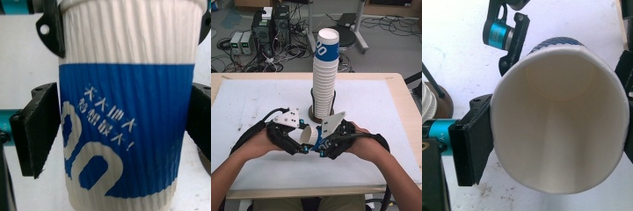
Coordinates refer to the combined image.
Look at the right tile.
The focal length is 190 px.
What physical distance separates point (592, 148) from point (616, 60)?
0.804 ft

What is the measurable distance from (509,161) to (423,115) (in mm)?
183

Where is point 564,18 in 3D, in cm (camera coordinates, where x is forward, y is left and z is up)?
(37.0, -7.2, 17.0)

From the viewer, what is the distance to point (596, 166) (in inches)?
3.69

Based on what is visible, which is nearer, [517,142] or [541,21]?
[517,142]

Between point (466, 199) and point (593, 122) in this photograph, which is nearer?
point (593, 122)

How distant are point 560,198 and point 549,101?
112mm

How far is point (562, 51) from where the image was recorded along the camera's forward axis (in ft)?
0.234

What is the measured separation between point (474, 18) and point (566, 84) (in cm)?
32.3

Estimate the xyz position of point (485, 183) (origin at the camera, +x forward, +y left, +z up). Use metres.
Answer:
(0.216, 0.046, -0.087)

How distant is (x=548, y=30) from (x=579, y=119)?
268 millimetres

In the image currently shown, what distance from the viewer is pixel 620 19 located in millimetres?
356

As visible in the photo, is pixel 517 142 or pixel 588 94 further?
pixel 588 94

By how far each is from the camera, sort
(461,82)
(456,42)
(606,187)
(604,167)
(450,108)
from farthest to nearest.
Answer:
1. (456,42)
2. (461,82)
3. (450,108)
4. (606,187)
5. (604,167)

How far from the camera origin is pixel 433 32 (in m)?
0.373

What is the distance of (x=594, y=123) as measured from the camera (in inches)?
4.33

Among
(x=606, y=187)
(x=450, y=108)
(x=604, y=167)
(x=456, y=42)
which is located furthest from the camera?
(x=456, y=42)

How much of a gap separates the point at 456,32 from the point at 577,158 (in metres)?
0.351

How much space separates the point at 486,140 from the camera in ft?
0.284

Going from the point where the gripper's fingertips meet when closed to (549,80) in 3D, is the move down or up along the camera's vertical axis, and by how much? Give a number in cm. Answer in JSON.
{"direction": "up", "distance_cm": 2.7}

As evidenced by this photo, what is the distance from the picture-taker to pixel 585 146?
10.8cm

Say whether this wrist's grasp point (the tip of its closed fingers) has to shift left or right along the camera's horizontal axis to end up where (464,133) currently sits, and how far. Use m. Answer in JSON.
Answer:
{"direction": "left", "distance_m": 0.039}

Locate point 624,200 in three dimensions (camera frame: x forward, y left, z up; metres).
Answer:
(0.194, -0.102, -0.100)

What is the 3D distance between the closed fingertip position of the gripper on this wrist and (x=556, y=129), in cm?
2.4

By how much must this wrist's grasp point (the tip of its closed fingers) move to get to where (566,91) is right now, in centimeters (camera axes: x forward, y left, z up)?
(3.9, -1.5, 1.8)

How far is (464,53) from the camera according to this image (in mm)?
335

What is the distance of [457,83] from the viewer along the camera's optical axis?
29.8 centimetres
